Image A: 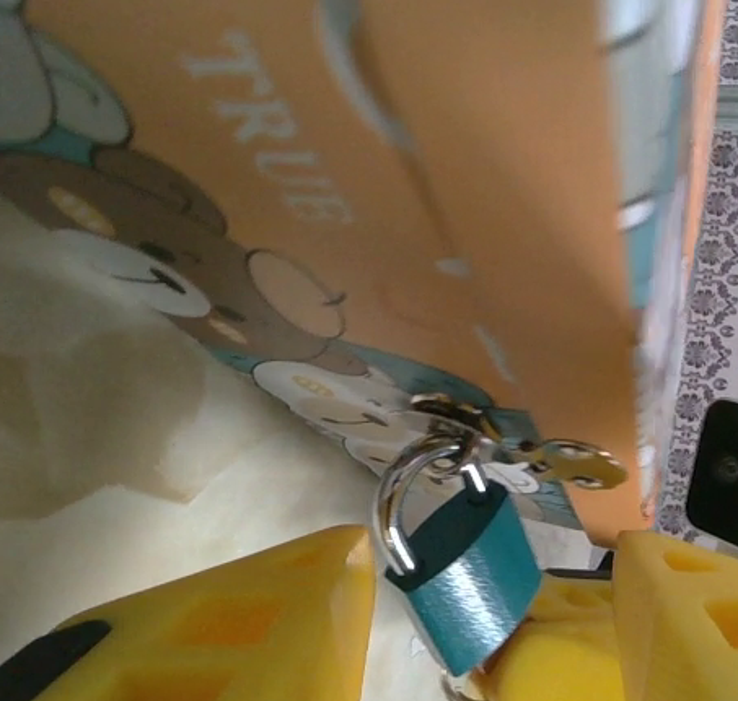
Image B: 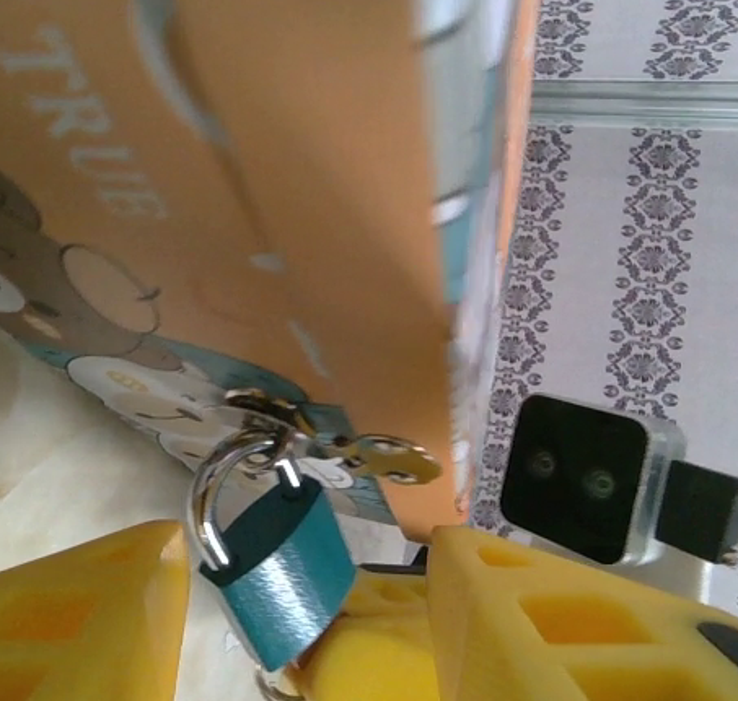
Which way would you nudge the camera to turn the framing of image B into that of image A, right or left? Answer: left
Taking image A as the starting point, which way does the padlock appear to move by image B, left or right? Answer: left
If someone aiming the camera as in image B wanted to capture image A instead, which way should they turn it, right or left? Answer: left
